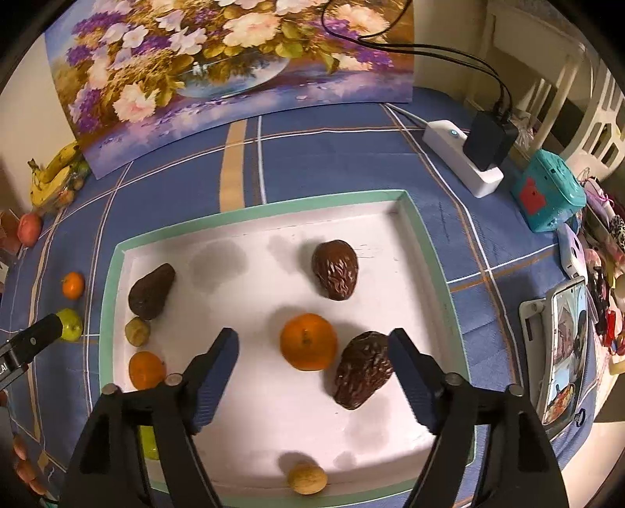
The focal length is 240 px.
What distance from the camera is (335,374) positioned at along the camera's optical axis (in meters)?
0.162

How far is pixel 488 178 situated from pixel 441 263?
13.1 cm

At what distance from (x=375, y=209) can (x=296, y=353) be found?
14.4 centimetres

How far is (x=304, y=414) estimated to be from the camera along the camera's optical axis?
0.151 m

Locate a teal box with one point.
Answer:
(547, 192)

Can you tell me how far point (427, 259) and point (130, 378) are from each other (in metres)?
0.262

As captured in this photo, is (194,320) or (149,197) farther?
(149,197)

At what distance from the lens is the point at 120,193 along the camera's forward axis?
0.262m

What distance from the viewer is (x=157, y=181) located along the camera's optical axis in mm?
260

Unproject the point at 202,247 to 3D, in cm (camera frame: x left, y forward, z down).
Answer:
(10.4, 21.1, -1.9)

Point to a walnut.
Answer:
(308, 479)

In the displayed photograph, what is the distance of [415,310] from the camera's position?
0.177 metres

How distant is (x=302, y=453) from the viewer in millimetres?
138

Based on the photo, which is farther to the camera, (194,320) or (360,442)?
(194,320)

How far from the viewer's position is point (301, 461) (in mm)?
135

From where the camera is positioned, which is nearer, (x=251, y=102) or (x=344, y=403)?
(x=344, y=403)

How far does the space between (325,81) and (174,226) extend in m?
0.290

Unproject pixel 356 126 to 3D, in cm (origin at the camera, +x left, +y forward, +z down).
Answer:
(-6.1, 28.1, -19.2)

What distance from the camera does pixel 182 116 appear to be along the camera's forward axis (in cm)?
27.3

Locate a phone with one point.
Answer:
(563, 352)
